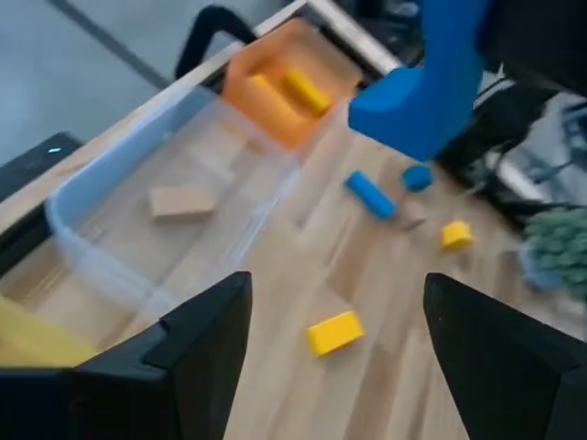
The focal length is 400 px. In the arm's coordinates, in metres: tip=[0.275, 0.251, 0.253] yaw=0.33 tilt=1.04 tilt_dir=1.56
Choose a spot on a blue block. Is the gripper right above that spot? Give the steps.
Blue block: pixel (373, 197)
Spot straight below the gripper: (153, 419)
Error right in the picture ≈ 0.225 m
Error up in the picture ≈ 0.287 m
Picture right, in the arm's axes = (cos(yaw), sin(yaw)) = (cos(0.33), sin(0.33)) = (0.946, 0.324)
Picture up, in the arm's axes = (-sin(yaw), cos(yaw)) = (-0.324, 0.946)
Move = error right × picture right + error up × picture up = 0.225 × (0.946, 0.324) + 0.287 × (-0.324, 0.946) = (0.120, 0.344) m
Goal = tip + move = (0.275, 0.251) + (0.120, 0.344) = (0.395, 0.595) m
Length of the move = √(0.120² + 0.344²) = 0.364 m
Lined up (within 0.02 m)? 0.364 ≥ 0.02, so no
